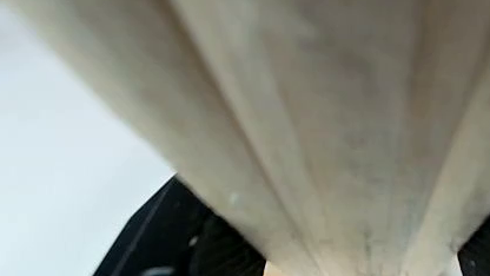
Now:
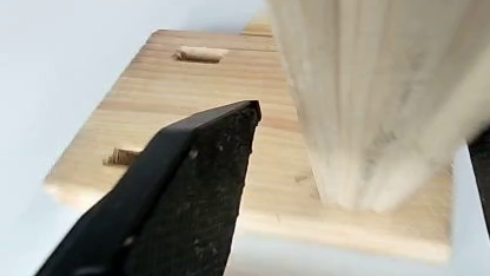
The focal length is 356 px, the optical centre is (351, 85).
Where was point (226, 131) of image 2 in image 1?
on the gripper
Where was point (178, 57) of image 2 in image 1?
hidden
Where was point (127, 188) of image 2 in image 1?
on the gripper
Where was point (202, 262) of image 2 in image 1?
on the gripper
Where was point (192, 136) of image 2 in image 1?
on the gripper
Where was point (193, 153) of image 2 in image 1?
on the gripper
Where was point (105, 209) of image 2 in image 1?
on the gripper
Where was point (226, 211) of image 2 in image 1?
on the gripper
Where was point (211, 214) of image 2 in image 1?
on the gripper
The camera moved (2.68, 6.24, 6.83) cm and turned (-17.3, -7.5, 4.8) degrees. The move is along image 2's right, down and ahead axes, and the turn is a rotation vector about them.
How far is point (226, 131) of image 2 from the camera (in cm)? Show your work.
Match in image 1: it moves with the camera, so can't triangulate
Depth ~ 8.2 cm
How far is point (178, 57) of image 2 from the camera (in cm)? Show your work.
Match in image 1: hidden, so can't triangulate
Depth ~ 26.3 cm
